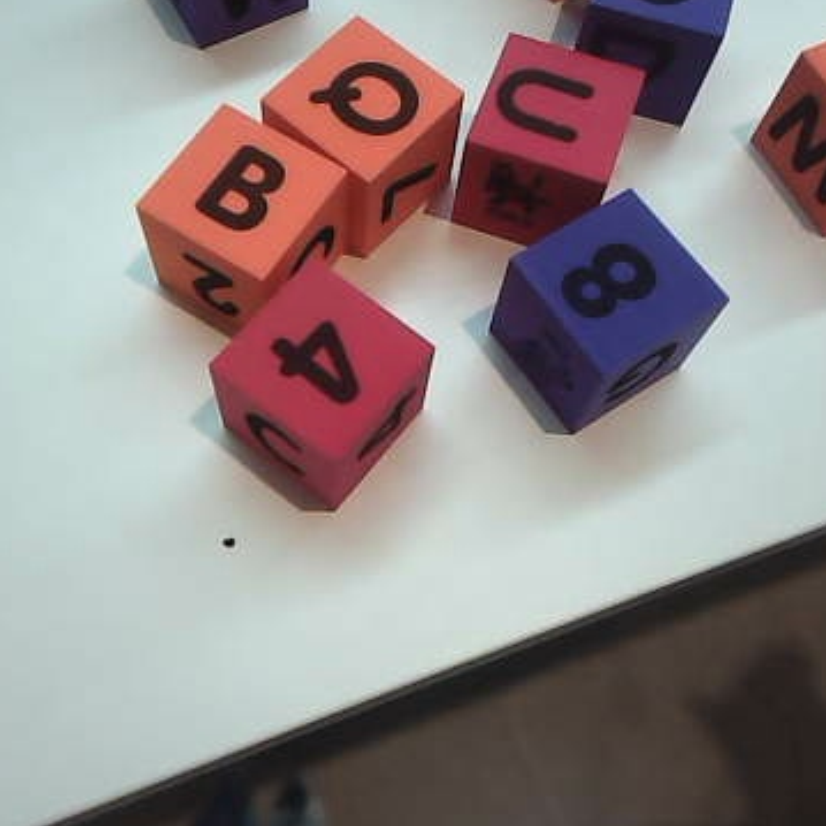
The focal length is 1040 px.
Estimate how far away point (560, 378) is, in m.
0.35
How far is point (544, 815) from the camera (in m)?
1.01
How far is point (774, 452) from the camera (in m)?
0.36
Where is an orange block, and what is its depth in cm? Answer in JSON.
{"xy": [360, 102], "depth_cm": 35.8}
